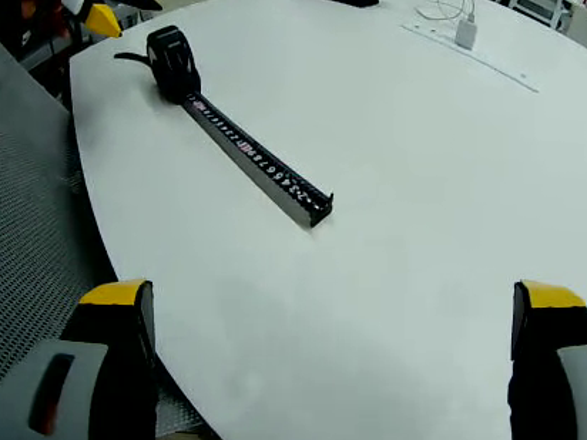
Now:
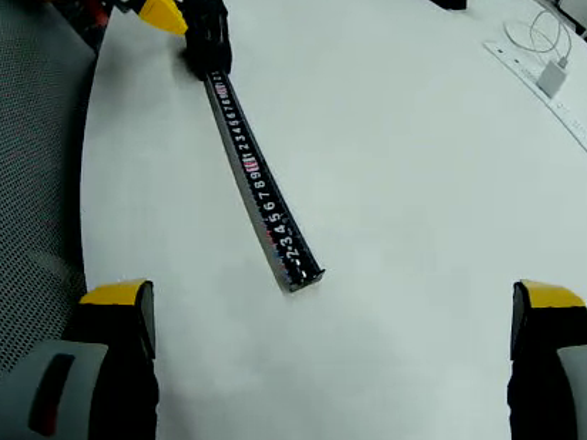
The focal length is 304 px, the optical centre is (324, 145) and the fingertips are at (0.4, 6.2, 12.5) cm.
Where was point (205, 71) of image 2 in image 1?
[180, 96]
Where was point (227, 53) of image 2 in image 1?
[195, 75]
